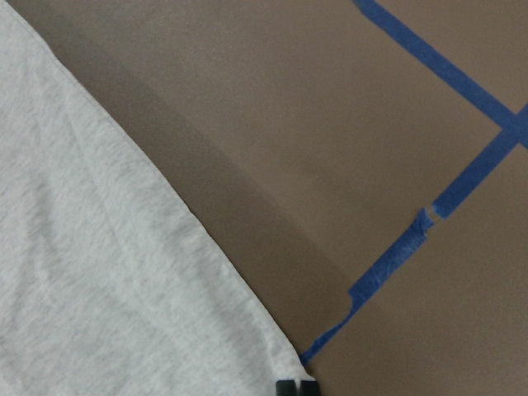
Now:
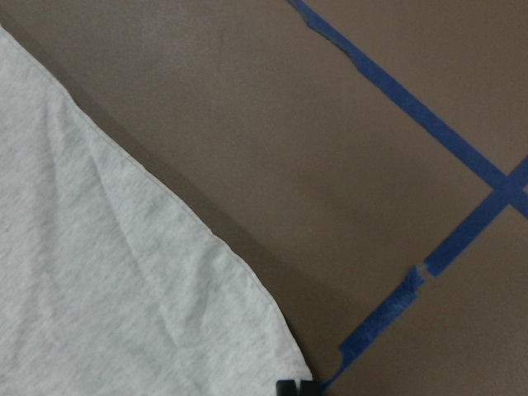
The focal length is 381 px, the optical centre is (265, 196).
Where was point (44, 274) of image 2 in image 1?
[40, 237]
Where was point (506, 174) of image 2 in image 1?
[516, 112]
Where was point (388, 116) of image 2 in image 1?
[391, 60]
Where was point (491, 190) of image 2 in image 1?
[500, 129]
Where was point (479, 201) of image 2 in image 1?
[487, 145]
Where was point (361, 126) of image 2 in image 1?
[362, 72]
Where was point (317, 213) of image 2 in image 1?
[318, 162]
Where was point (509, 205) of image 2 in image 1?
[519, 144]
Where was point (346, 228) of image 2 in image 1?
[348, 177]
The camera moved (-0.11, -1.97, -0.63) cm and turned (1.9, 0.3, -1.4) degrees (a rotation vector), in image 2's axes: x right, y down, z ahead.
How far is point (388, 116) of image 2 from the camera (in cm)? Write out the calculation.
Match in image 1: (391, 60)
Lens distortion: small
With the camera's turn undone = (391, 60) rotated by (-1.9, -0.3, 1.4) degrees = (391, 77)
Parallax in y = 77 - 116 = -39 px
Pixels from centre = 77 - 196 = -119 px
Depth = (focal length * move down - pixels from centre * move ahead) / parallax = (381 * (-1.97) - (-119) * (-0.63)) / (-39) = (-750.57 - 74.97) / (-39) = -825.54 / (-39) = 21.2 cm
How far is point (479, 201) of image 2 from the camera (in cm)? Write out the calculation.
Match in image 1: (487, 145)
Lens distortion: small
With the camera's turn undone = (487, 145) rotated by (-1.9, -0.3, 1.4) degrees = (485, 163)
Parallax in y = 163 - 201 = -38 px
Pixels from centre = 163 - 196 = -33 px
Depth = (focal length * move down - pixels from centre * move ahead) / parallax = (381 * (-1.97) - (-33) * (-0.63)) / (-38) = (-750.57 - 20.79) / (-38) = -771.36 / (-38) = 20.3 cm
